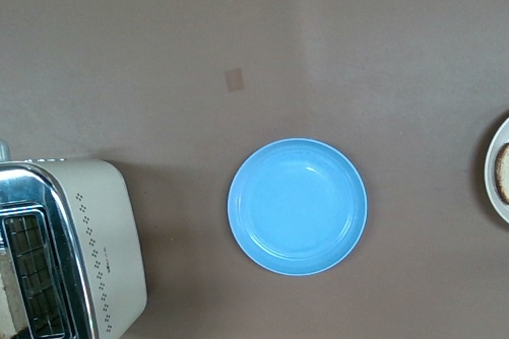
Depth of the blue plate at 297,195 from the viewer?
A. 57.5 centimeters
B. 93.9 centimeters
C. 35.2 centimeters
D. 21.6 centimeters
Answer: A. 57.5 centimeters
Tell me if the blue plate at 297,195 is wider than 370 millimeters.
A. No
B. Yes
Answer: A. No
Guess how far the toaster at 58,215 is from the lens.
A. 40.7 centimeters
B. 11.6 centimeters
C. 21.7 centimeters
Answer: A. 40.7 centimeters
